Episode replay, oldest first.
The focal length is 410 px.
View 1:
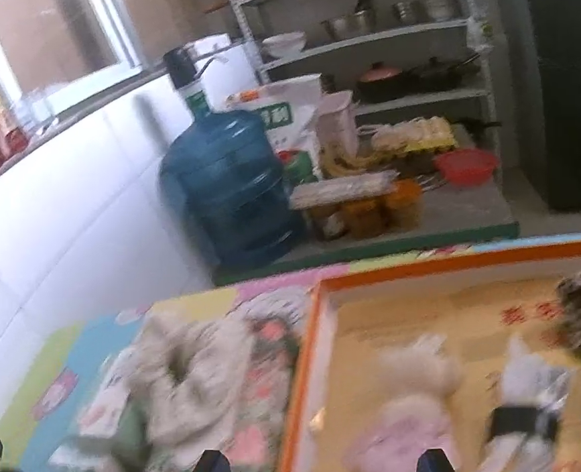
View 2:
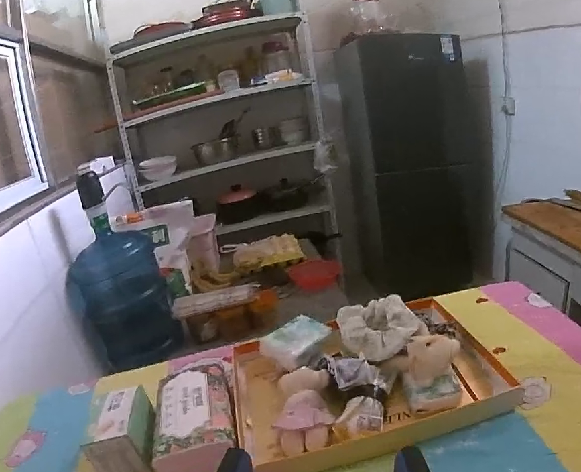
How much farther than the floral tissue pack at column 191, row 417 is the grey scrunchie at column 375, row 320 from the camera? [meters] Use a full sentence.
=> Relative to the camera, the grey scrunchie at column 375, row 320 is deeper than the floral tissue pack at column 191, row 417 by 0.10 metres.
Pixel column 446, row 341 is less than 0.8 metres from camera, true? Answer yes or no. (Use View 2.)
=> yes
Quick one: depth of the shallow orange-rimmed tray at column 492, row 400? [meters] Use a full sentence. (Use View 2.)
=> From the lens, the shallow orange-rimmed tray at column 492, row 400 is about 0.36 metres away.
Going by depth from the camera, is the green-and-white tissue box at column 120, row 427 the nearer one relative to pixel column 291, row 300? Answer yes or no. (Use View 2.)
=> yes
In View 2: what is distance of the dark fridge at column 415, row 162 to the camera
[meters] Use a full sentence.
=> As far as I can tell, the dark fridge at column 415, row 162 is 2.04 metres from the camera.
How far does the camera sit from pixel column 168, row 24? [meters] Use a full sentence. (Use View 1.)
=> The z-distance from the camera to pixel column 168, row 24 is 1.62 metres.
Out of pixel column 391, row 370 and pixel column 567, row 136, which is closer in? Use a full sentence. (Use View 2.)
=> Of pixel column 391, row 370 and pixel column 567, row 136, the lower depth value goes to pixel column 391, row 370.
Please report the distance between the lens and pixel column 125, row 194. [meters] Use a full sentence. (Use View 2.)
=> From the lens, pixel column 125, row 194 is about 1.94 metres away.
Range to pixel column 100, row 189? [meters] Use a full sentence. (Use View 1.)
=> Pixel column 100, row 189 has a depth from the camera of 0.80 metres.
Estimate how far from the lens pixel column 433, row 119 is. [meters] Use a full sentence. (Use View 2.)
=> Pixel column 433, row 119 is at a depth of 1.98 metres.
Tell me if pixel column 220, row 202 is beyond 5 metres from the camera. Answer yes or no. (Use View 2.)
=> no
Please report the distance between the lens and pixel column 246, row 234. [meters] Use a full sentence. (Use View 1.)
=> Relative to the camera, pixel column 246, row 234 sits at a depth of 1.08 metres.
